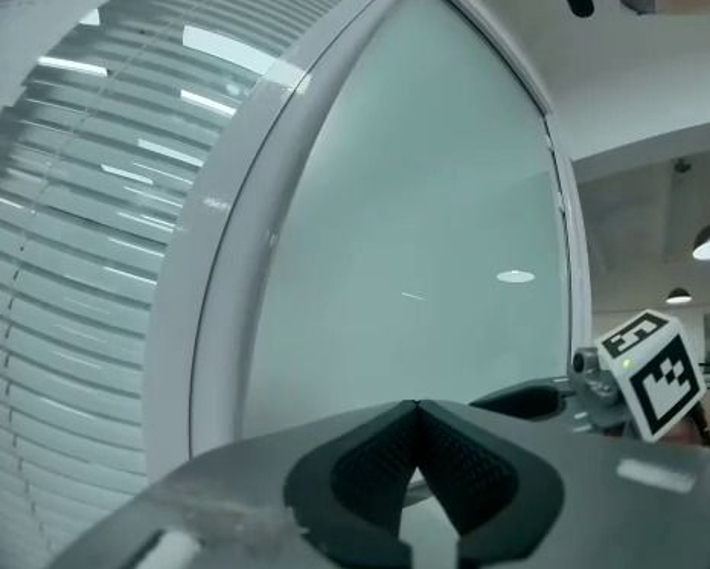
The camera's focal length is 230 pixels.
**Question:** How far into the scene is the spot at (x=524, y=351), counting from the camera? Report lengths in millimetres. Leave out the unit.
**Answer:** 400

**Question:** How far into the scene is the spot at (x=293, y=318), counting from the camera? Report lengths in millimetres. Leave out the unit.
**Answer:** 208

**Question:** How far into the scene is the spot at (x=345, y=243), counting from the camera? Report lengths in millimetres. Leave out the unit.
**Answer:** 237

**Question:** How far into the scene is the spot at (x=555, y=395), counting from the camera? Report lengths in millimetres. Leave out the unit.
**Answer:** 150

